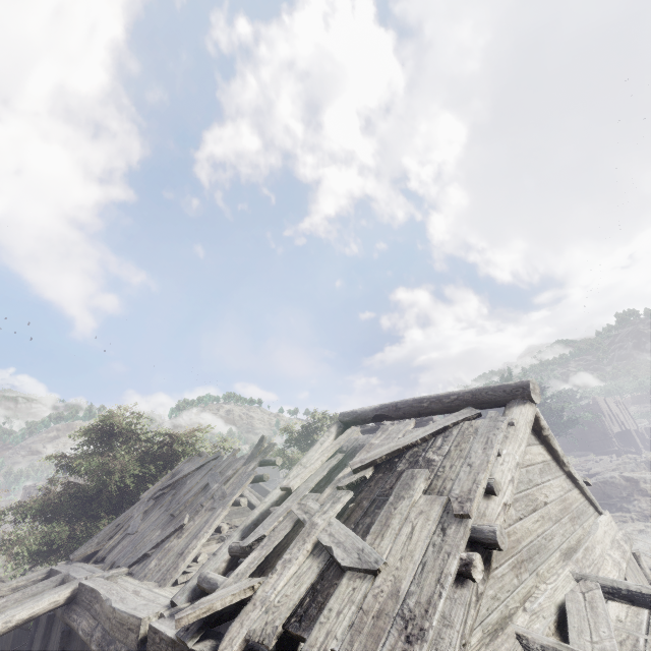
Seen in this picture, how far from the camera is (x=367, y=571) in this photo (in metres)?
3.48

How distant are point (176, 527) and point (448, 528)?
8.07m

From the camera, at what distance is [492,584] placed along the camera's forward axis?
11.5ft

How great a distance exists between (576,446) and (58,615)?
75779mm

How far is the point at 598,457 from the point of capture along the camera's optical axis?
46094mm

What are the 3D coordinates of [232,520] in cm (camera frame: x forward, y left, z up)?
(1515, 433, -907)

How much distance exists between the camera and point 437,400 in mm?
6938

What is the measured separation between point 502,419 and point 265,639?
4.32 meters

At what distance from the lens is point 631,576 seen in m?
6.77

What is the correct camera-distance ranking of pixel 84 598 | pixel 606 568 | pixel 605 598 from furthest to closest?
1. pixel 84 598
2. pixel 606 568
3. pixel 605 598

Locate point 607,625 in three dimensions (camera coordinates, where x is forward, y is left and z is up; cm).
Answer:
(354, -307, -326)

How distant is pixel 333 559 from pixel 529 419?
12.3 ft

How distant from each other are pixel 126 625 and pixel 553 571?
6738mm

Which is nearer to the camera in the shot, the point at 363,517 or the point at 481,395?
the point at 363,517

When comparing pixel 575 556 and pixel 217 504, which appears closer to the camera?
pixel 575 556

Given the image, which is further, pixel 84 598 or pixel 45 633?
pixel 45 633

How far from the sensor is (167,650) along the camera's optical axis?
4.18 meters

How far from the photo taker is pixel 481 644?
3064 mm

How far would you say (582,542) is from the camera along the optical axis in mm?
6000

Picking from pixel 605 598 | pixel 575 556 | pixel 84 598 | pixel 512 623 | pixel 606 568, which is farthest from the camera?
pixel 84 598

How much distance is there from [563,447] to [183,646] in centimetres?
7656

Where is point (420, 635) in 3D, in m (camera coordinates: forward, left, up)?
(2.68, -0.78, -2.55)

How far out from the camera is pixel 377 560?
3508 millimetres
